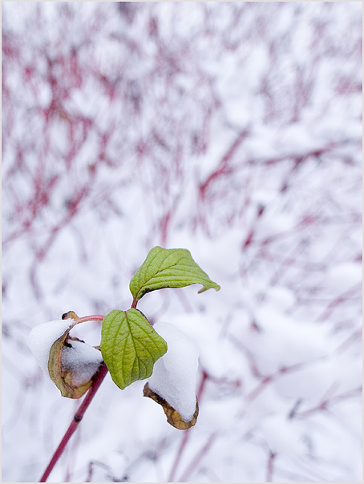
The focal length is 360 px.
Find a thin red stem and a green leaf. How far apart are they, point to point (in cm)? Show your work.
Thin red stem: pixel (75, 421), depth ≈ 22.4 cm
Green leaf: pixel (168, 272), depth ≈ 20.8 cm
Difference across the image ≈ 11.0 cm
Depth difference = 22.4 − 20.8 = 1.6 cm
Distance = √(difference across the image² + depth difference²) = √(11.0² + 1.6²) = 11.1 cm
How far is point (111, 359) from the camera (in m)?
0.186
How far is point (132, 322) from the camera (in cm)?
19.2
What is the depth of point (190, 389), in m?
0.212
